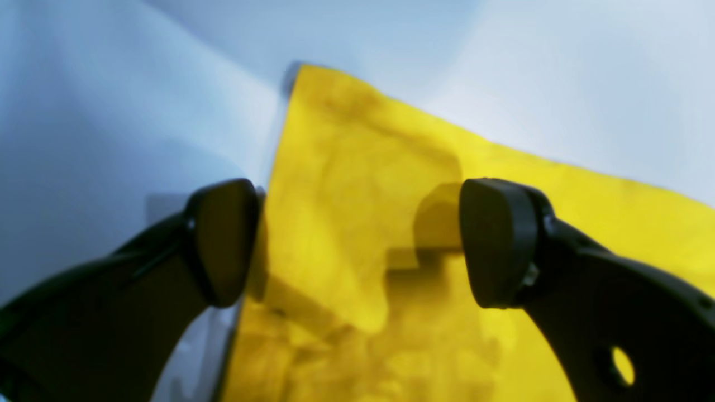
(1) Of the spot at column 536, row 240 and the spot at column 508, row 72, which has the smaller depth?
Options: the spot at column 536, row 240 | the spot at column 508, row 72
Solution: the spot at column 536, row 240
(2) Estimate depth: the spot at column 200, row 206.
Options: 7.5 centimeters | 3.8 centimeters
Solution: 7.5 centimeters
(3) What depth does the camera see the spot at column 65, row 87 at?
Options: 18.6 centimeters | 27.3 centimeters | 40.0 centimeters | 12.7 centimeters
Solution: 12.7 centimeters
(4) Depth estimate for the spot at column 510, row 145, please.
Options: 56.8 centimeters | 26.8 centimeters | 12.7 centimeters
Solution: 12.7 centimeters
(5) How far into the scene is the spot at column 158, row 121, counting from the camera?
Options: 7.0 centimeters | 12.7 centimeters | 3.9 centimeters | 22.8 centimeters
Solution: 12.7 centimeters
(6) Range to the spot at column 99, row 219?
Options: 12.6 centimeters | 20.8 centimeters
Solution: 12.6 centimeters
